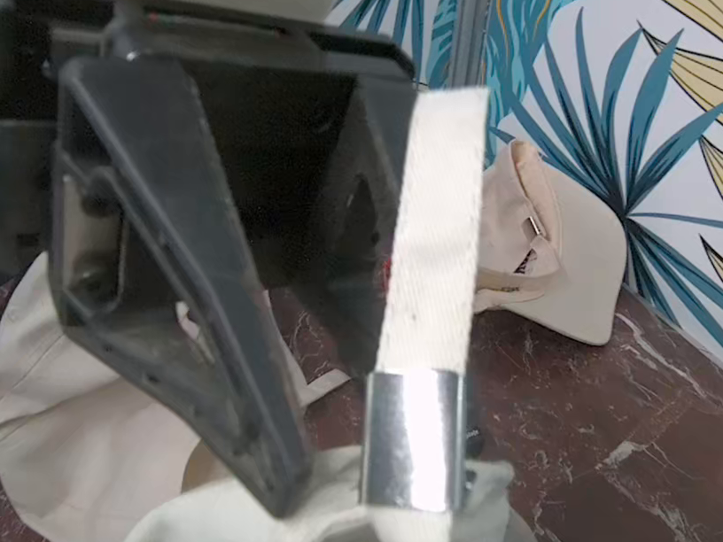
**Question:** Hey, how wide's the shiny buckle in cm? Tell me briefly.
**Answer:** A gripper closing on the shiny buckle needs an opening of about 1.6 cm.

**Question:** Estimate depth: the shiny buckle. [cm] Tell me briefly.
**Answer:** Seen from the camera, the shiny buckle lies at a depth of 9.5 cm.

